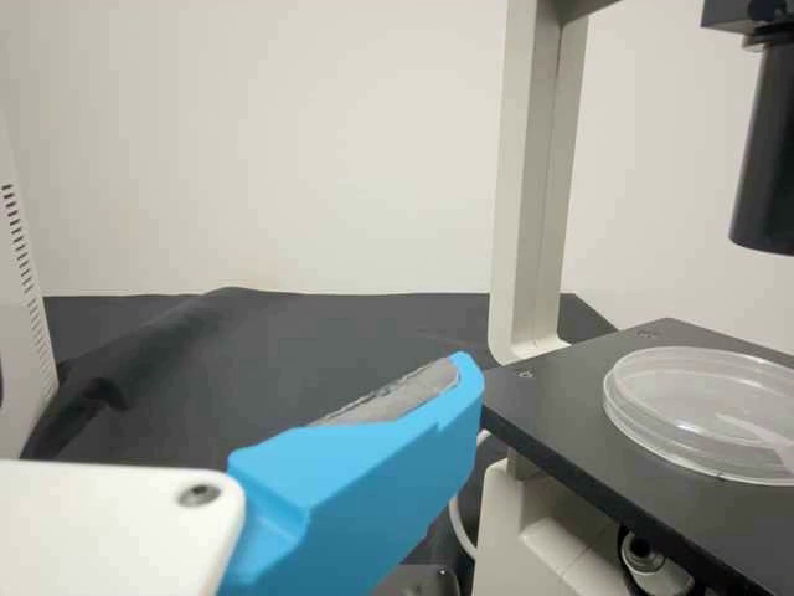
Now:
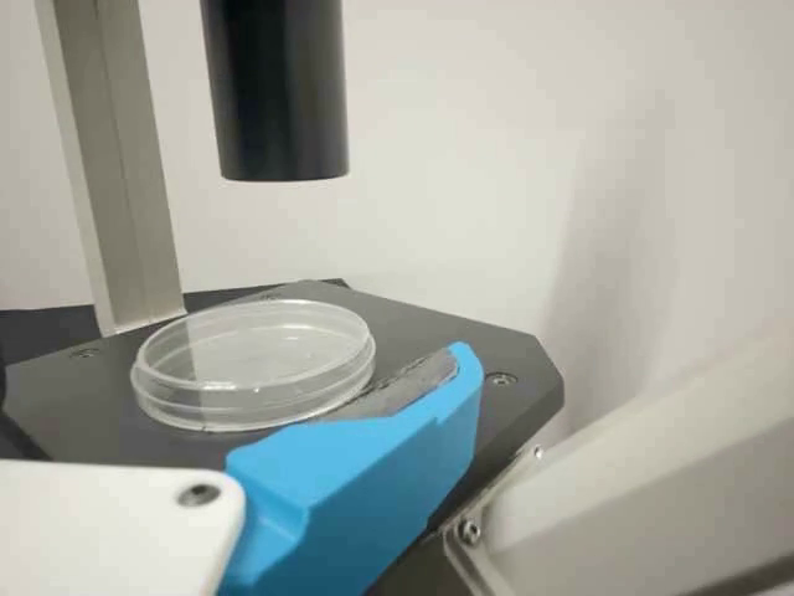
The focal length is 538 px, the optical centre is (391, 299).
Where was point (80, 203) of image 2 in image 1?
[504, 230]
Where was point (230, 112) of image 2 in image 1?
[773, 187]
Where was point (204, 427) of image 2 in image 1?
[704, 468]
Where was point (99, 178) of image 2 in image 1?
[528, 211]
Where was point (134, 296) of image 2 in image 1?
[528, 314]
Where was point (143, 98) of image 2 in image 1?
[570, 142]
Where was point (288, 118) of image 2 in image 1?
out of view
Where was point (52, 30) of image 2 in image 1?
[524, 83]
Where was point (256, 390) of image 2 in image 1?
[766, 446]
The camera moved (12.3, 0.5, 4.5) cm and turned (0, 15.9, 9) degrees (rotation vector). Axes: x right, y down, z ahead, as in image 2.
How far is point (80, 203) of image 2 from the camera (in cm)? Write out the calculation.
Same point in image 1: (504, 230)
Lens distortion: small
Corrected for the turn = (504, 230) rotated by (0, -15.9, -9) degrees = (342, 226)
Parallax in x = 342 - 80 = 262 px
Pixels from centre = 342 - 391 = -49 px
Depth = (focal length · move right - pixels from centre · move ahead) / parallax = (538 · 12.3 - (-49) · 4.5) / 262 = (6617.4 - (-220.5)) / 262 = 6837.9 / 262 = 26.1 cm
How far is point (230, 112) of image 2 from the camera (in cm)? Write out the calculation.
Same point in image 1: (773, 187)
Lens distortion: small
Corrected for the turn = (773, 187) rotated by (0, -15.9, -9) degrees = (564, 162)
Parallax in x = 564 - 230 = 334 px
Pixels from centre = 564 - 391 = 173 px
Depth = (focal length · move right - pixels from centre · move ahead) / parallax = (538 · 12.3 - 173 · 4.5) / 334 = (6617.4 - 778.5) / 334 = 5838.9 / 334 = 17.5 cm
